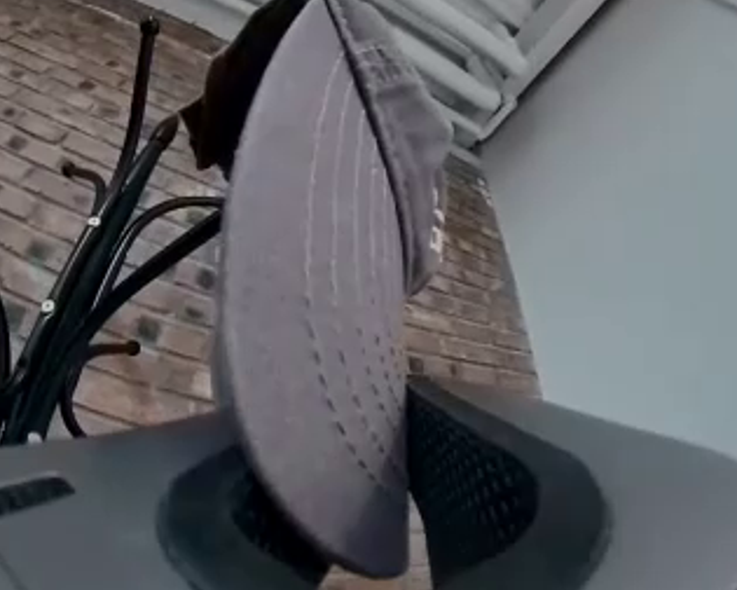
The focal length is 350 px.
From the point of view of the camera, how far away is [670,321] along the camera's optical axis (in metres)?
0.666

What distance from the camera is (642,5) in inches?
29.43

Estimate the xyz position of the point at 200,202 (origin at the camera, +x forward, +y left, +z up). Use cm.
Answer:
(43.0, 22.1, 11.1)

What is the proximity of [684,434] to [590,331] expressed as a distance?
34.9 cm

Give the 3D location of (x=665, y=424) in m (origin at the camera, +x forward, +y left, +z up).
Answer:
(0.633, -0.622, -0.324)

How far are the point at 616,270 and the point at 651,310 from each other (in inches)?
5.87

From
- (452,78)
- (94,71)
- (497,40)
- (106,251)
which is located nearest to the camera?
(106,251)

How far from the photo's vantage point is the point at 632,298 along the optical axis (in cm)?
76.1

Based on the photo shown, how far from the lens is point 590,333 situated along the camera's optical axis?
0.859 metres

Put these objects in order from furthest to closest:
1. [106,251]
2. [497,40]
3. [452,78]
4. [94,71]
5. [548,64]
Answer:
[548,64]
[452,78]
[497,40]
[94,71]
[106,251]

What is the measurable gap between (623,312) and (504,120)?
1.006 metres

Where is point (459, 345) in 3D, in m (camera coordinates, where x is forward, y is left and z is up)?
(0.889, -0.225, -0.131)

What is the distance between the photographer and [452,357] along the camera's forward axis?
859mm

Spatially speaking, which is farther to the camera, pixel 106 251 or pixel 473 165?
pixel 473 165

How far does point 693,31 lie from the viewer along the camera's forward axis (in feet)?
1.936

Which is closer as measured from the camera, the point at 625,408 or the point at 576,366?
the point at 625,408

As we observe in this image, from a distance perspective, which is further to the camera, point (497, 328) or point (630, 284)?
point (497, 328)

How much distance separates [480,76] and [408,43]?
1.280 ft

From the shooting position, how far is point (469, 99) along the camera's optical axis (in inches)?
43.25

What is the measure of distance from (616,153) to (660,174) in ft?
0.584

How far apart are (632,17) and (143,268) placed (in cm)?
153.6

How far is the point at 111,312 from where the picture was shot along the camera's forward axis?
0.813 feet

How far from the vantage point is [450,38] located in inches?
44.93
